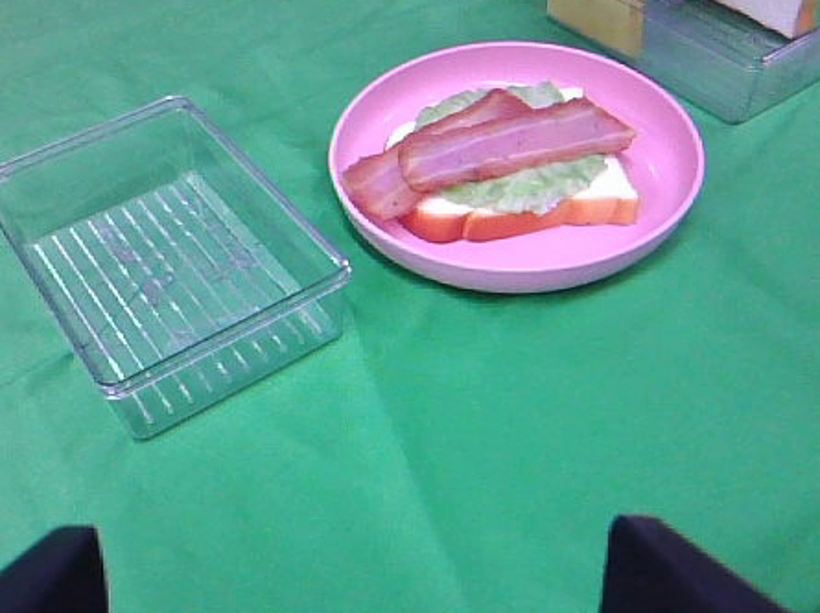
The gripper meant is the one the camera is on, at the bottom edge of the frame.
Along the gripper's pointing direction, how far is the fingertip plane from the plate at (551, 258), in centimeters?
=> The plate at (551, 258) is 38.1 centimeters ahead.
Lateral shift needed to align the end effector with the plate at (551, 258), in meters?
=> It comes to 0.116 meters to the right.
